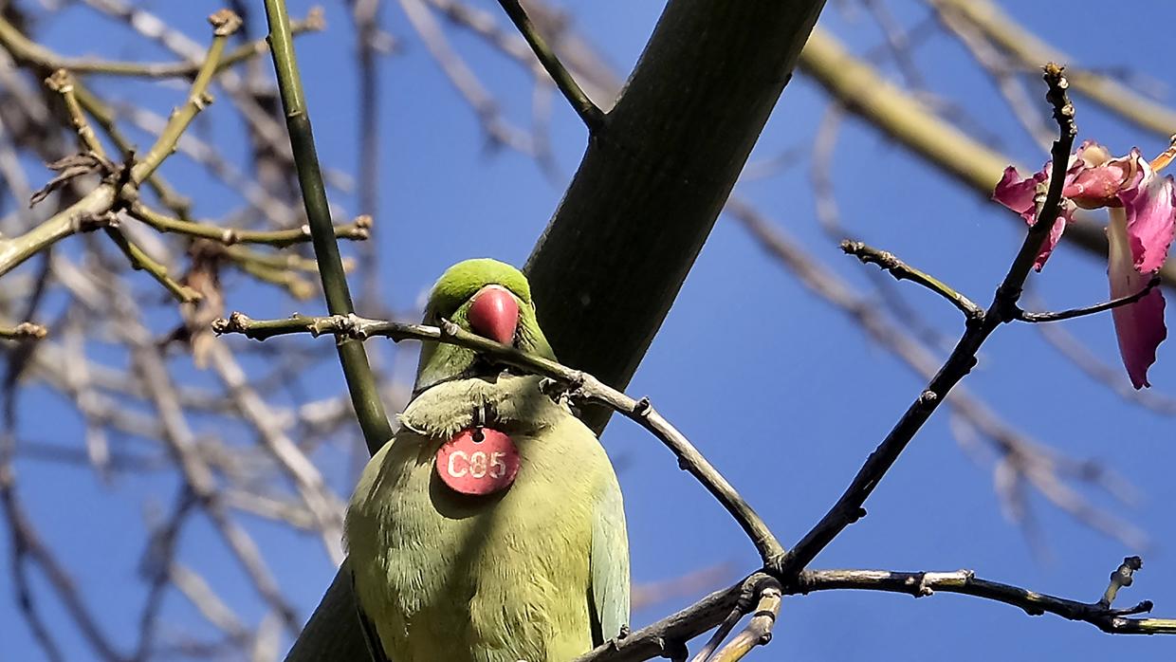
depth order the pink petal near [1140, 313] vs the red plastic tag - farther ... red plastic tag
the red plastic tag_width (cm) ... 2.3
camera depth of the tree branch near [957, 357] (cm) ... 48.6
straight-line distance the red plastic tag near [478, 461] to the tree branch near [957, 357] (cm) ... 24.9
the thin twig near [528, 364] real-world length (cm) ... 16.3
